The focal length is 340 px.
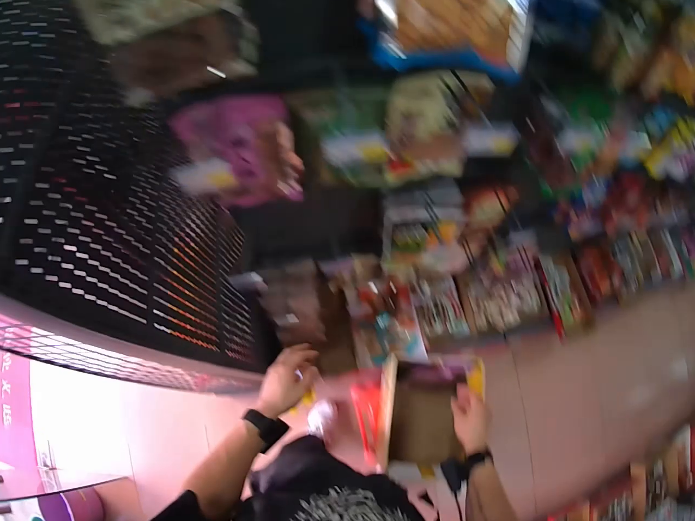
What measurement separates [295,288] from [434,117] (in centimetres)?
64.7

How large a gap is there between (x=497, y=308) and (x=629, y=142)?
96.0 centimetres

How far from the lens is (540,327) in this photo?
1.371 metres

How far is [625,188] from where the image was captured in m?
0.751

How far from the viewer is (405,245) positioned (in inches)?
30.70

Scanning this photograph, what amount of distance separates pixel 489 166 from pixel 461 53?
0.438 meters

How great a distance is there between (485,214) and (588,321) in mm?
1153

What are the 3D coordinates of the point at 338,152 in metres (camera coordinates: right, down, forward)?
(-0.010, -0.119, 0.353)

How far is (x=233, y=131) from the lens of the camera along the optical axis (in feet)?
1.536

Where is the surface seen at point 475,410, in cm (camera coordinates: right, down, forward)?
(24.6, 28.4, 56.0)

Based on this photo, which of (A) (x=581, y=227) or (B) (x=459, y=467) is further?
(A) (x=581, y=227)

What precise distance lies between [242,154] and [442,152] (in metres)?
0.358

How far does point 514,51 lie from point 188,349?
0.701 metres

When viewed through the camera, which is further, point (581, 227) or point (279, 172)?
point (581, 227)

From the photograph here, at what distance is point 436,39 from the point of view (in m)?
0.288

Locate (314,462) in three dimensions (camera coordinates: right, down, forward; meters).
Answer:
(-0.060, 0.370, 0.535)

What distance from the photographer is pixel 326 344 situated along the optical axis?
4.072 ft

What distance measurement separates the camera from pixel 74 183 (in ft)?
1.090

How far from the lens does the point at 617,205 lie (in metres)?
0.826

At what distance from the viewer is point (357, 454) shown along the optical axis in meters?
1.233
